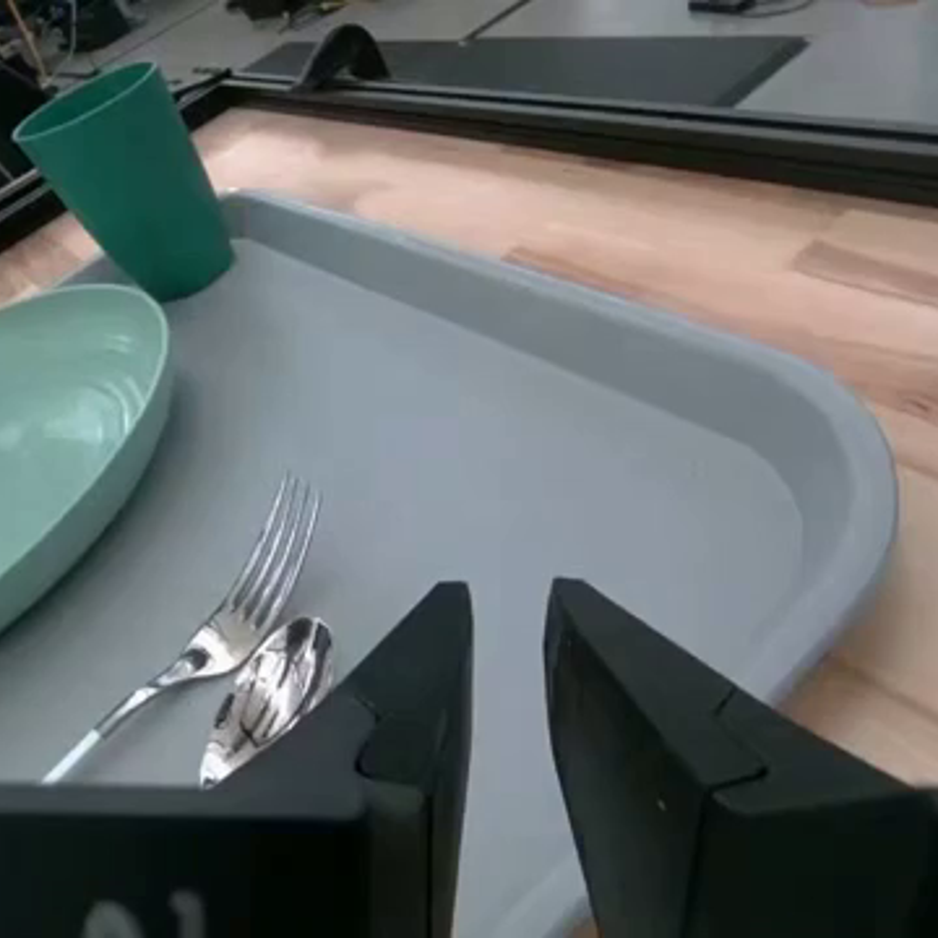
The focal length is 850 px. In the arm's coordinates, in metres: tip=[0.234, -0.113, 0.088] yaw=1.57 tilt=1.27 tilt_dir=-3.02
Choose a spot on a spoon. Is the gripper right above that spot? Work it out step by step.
Spoon: pixel (287, 678)
Spot straight below the gripper: (663, 934)
Gap right in the image ≈ -0.088 m
Gap up in the image ≈ 0.078 m
Image right, in the arm's axes = (cos(yaw), sin(yaw)) = (cos(1.57), sin(1.57)) = (0.001, 1.000)
Image up, in the arm's axes = (-sin(yaw), cos(yaw)) = (-1.000, 0.001)
Move = gap right × image right + gap up × image up = -0.088 × (0.001, 1.000) + 0.078 × (-1.000, 0.001) = (-0.078, -0.088) m
Goal = tip + move = (0.234, -0.113) + (-0.078, -0.088) = (0.156, -0.201) m
Distance to move = √((-0.078)² + (-0.088)²) = 0.118 m
Lined up (within 0.02 m)? 0.118 ≥ 0.02, so no
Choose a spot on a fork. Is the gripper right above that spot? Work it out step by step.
Fork: pixel (227, 637)
Spot straight below the gripper: (663, 934)
Gap right in the image ≈ -0.112 m
Gap up in the image ≈ 0.101 m
Image right, in the arm's axes = (cos(yaw), sin(yaw)) = (cos(1.57), sin(1.57)) = (0.001, 1.000)
Image up, in the arm's axes = (-sin(yaw), cos(yaw)) = (-1.000, 0.001)
Move = gap right × image right + gap up × image up = -0.112 × (0.001, 1.000) + 0.101 × (-1.000, 0.001) = (-0.101, -0.112) m
Goal = tip + move = (0.234, -0.113) + (-0.101, -0.112) = (0.133, -0.225) m
Distance to move = √((-0.101)² + (-0.112)²) = 0.151 m
Lined up (within 0.02 m)? 0.151 ≥ 0.02, so no
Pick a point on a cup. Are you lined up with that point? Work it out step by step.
Cup: pixel (108, 142)
Spot straight below the gripper: (663, 934)
Gap right in the image ≈ -0.164 m
Gap up in the image ≈ 0.329 m
Image right, in the arm's axes = (cos(yaw), sin(yaw)) = (cos(1.57), sin(1.57)) = (0.001, 1.000)
Image up, in the arm's axes = (-sin(yaw), cos(yaw)) = (-1.000, 0.001)
Move = gap right × image right + gap up × image up = -0.164 × (0.001, 1.000) + 0.329 × (-1.000, 0.001) = (-0.329, -0.164) m
Goal = tip + move = (0.234, -0.113) + (-0.329, -0.164) = (-0.095, -0.277) m
Distance to move = √((-0.329)² + (-0.164)²) = 0.368 m
Lined up (within 0.02 m)? 0.368 ≥ 0.02, so no
